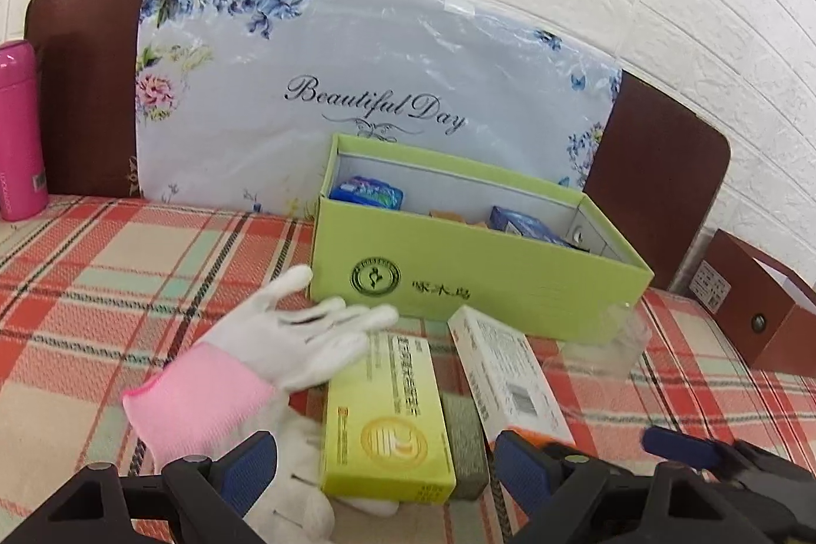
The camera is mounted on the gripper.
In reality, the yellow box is 6.9 cm wide.
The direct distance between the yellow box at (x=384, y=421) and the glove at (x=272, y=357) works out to 7.9 cm.
